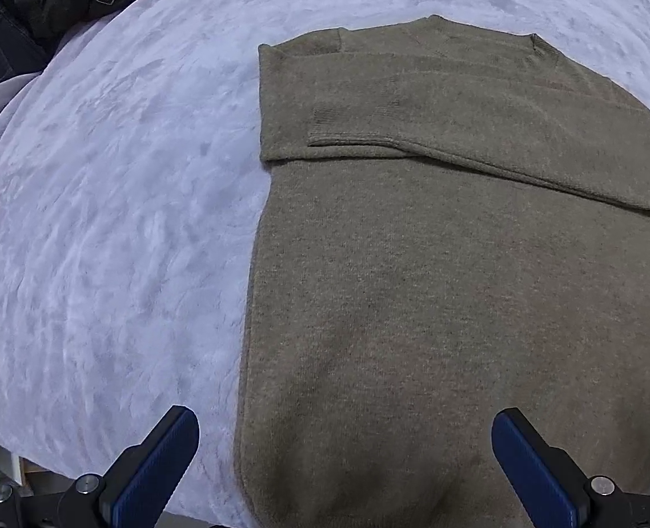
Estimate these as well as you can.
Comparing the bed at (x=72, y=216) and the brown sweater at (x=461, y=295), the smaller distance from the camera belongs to the brown sweater.
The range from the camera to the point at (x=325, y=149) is 29 centimetres.
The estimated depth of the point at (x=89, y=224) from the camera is 31 centimetres.
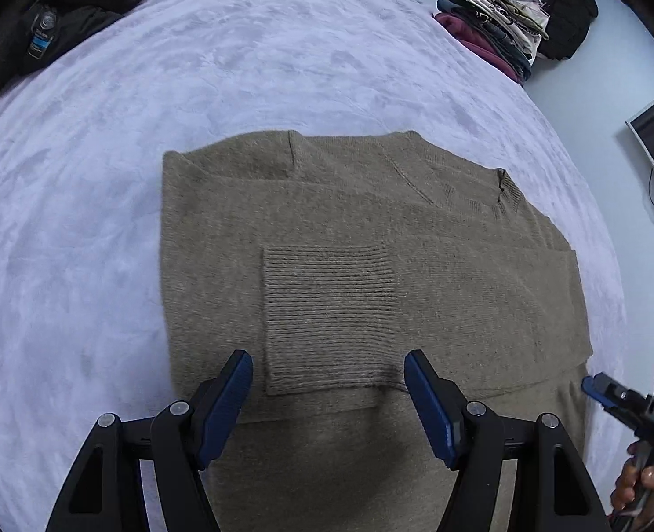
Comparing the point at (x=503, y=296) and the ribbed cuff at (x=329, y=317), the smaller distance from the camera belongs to the ribbed cuff at (x=329, y=317).
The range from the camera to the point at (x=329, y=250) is 16 centimetres.
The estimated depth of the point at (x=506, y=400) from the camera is 16 centimetres.
